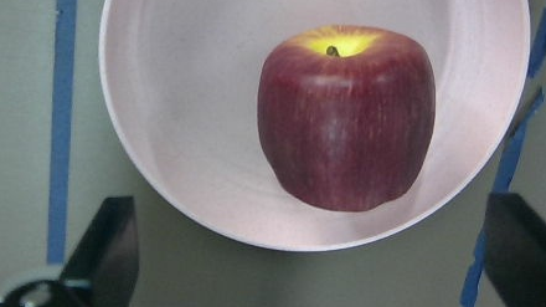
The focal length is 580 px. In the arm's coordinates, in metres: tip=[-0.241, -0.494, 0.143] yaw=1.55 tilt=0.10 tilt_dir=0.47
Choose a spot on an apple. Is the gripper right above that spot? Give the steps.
Apple: at (346, 96)
Spot straight below the gripper: (291, 117)
Gap right in the image ≈ 0.021 m
Gap up in the image ≈ 0.010 m
Image right, in the arm's axes = (cos(yaw), sin(yaw)) = (cos(1.55), sin(1.55)) = (0.021, 1.000)
Image up, in the arm's axes = (-sin(yaw), cos(yaw)) = (-1.000, 0.021)
Move = gap right × image right + gap up × image up = 0.021 × (0.021, 1.000) + 0.010 × (-1.000, 0.021) = (-0.010, 0.021) m
Goal = tip + move = (-0.241, -0.494) + (-0.010, 0.021) = (-0.251, -0.473) m
Length of the move = √((-0.010)² + 0.021²) = 0.023 m
Lined up (within 0.02 m)? 0.023 ≥ 0.02, so no
